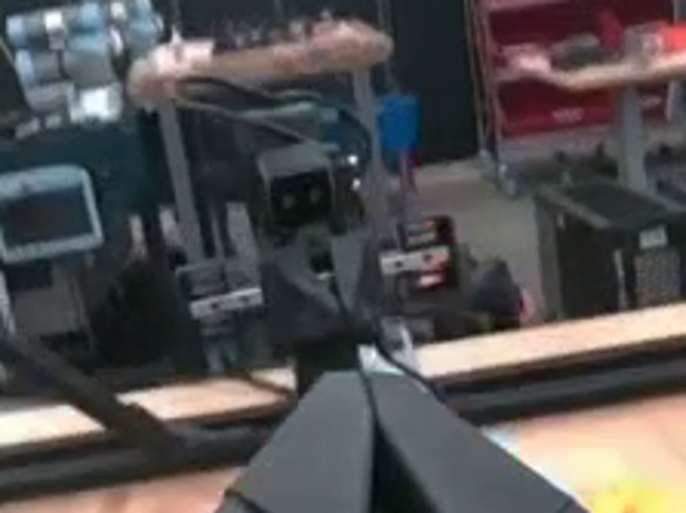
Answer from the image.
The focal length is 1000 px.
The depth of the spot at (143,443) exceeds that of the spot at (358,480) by 72 cm.
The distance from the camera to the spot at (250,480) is 8 cm.
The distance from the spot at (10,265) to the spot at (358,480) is 275 cm.
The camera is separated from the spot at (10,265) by 267 cm.
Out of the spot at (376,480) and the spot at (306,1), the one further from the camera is the spot at (306,1).
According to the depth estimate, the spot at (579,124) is 413 cm from the camera.
